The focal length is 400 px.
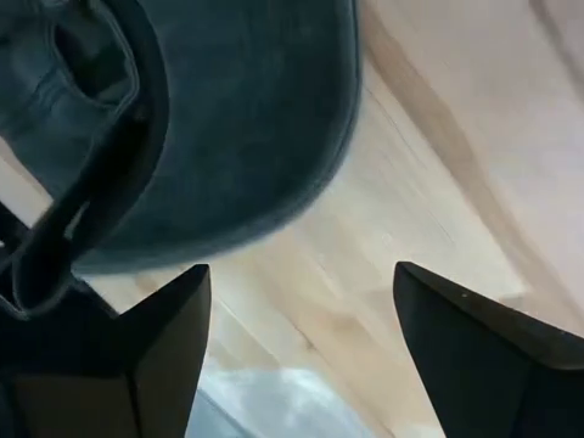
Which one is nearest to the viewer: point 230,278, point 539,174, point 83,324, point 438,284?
point 438,284

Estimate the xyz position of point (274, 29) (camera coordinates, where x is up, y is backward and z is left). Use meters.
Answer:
(0.067, -0.140, 0.006)

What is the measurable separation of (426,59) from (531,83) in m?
0.03

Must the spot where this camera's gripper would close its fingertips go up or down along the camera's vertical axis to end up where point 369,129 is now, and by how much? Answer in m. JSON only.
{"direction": "up", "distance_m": 0.052}

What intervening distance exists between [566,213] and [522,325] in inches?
3.57

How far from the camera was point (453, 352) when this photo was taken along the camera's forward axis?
0.08 m

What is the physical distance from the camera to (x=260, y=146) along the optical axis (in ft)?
0.54

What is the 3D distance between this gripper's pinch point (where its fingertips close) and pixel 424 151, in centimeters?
7.3

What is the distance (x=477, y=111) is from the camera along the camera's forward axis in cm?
13.3

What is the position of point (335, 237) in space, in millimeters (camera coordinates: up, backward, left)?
(-9, -194, -20)

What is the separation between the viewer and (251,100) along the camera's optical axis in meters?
0.16

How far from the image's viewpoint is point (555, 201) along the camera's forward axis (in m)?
0.14

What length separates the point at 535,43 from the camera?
0.381 ft

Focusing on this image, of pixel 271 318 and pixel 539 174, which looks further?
pixel 271 318

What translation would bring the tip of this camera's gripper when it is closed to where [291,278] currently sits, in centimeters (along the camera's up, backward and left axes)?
(-1.5, -11.6, 0.6)

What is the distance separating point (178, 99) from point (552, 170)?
0.461ft

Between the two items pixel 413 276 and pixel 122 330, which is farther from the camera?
pixel 413 276

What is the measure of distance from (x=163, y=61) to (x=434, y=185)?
0.387 feet

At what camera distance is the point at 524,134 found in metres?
0.13

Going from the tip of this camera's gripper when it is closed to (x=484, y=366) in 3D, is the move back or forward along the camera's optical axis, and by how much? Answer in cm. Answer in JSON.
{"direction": "back", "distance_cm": 3.8}

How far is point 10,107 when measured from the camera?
0.21 meters

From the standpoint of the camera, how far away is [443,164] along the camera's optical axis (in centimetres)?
14.9

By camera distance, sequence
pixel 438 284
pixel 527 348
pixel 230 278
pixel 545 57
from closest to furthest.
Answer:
pixel 527 348 → pixel 438 284 → pixel 545 57 → pixel 230 278

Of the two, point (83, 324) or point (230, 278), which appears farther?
point (83, 324)

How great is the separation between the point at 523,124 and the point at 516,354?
0.09 metres

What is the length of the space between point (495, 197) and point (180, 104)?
128 millimetres

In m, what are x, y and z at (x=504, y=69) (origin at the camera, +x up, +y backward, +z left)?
(0.045, -0.123, -0.064)
